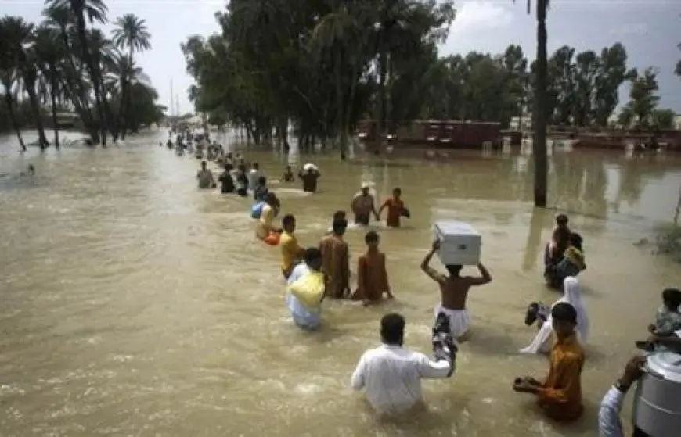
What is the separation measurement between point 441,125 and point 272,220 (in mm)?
42572

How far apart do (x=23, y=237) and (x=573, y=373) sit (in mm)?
12775

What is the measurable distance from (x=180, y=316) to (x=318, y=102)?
36.7 m

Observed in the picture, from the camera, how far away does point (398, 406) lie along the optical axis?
5336 millimetres

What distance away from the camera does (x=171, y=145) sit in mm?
56125

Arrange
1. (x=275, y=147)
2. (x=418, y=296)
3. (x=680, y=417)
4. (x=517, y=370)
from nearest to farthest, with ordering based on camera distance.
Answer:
1. (x=680, y=417)
2. (x=517, y=370)
3. (x=418, y=296)
4. (x=275, y=147)

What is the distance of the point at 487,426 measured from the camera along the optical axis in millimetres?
5445

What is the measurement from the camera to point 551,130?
66438mm

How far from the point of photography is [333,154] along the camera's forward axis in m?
44.9

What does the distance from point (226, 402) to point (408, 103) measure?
48393mm

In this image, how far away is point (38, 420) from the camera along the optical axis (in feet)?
17.8

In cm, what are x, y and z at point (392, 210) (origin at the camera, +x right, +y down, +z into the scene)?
(128, -19, 1502)

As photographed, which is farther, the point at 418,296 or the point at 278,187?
the point at 278,187

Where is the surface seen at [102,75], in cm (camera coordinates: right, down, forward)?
(-3095, -1860, 7938)

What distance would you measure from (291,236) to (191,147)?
1701 inches

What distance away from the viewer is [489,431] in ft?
17.6

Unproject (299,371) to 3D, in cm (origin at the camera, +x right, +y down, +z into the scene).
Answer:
(-44, 162, 647)

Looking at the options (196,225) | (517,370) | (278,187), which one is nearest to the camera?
(517,370)

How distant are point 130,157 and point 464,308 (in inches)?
1646

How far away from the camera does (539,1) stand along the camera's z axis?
18.1m

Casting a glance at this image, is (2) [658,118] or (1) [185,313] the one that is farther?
(2) [658,118]

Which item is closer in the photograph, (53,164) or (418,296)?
(418,296)

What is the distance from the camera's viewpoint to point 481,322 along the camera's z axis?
8.23m
